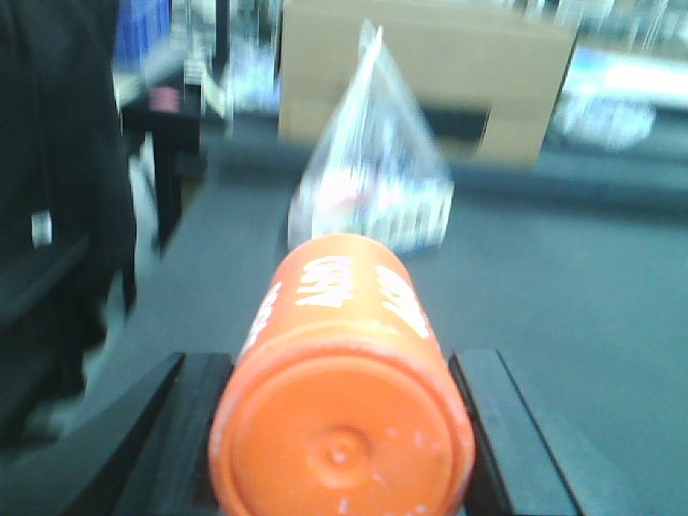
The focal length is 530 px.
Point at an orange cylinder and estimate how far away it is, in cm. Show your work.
Location: (342, 356)
Endpoints: (232, 374), (450, 374)
Span in the image = 450 - 232 = 218 px
True span: about 3.6 cm
Distance = focal length * true span / span in the image = 530 * 3.6 / 218 = 8.8 cm
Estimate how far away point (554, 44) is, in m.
0.837
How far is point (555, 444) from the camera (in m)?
0.080
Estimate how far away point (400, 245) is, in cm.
74.9
